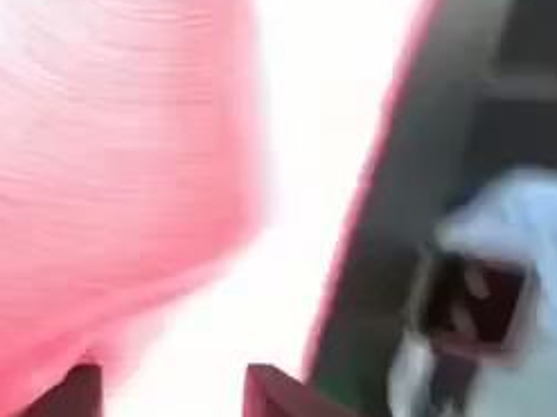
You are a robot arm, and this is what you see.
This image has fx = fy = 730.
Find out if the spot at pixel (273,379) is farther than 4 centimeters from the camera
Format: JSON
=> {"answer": true}
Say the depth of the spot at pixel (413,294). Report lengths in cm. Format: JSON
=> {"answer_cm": 35.3}
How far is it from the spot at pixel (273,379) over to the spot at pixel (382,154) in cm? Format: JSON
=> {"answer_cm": 21.2}
